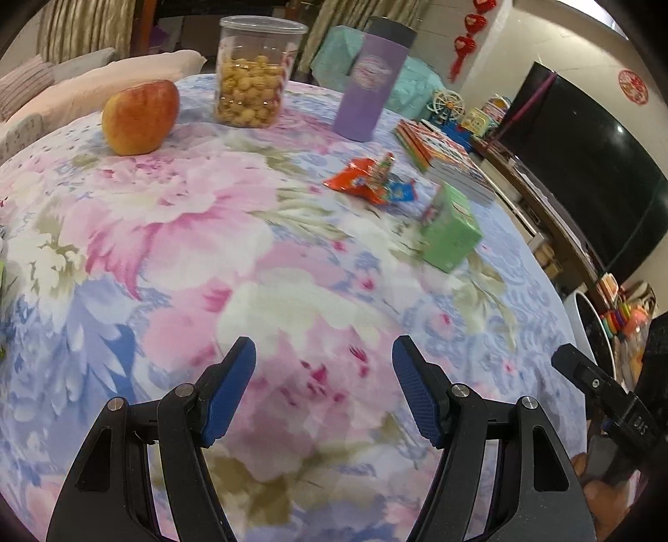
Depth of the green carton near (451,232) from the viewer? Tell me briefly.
About 18.3 centimeters from the camera.

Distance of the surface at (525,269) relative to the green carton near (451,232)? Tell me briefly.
~20.4 centimeters

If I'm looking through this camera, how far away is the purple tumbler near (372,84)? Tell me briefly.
Close to 26.7 centimeters.

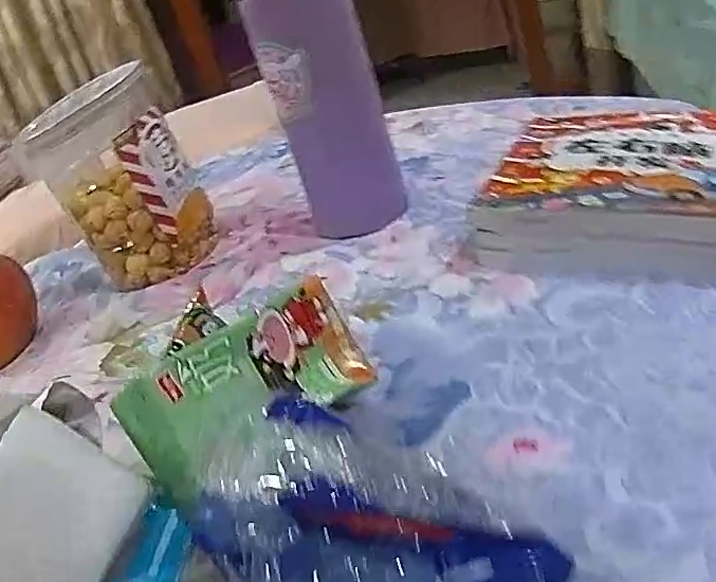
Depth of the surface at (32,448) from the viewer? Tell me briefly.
About 17.5 centimeters from the camera.

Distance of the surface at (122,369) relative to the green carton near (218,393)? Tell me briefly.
~17.4 centimeters

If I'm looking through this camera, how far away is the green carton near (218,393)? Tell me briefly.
Close to 19.8 centimeters.

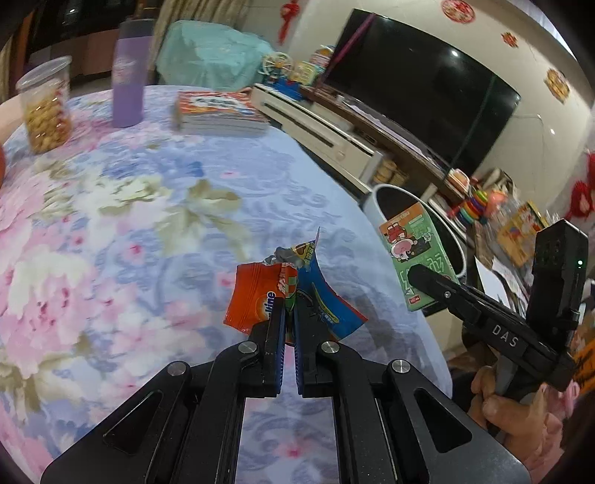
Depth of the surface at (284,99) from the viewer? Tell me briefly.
About 144.3 centimeters from the camera.

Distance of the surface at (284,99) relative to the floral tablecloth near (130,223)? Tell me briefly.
~163.3 centimeters

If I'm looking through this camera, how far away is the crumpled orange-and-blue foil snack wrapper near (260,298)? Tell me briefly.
Close to 11.6 centimeters.

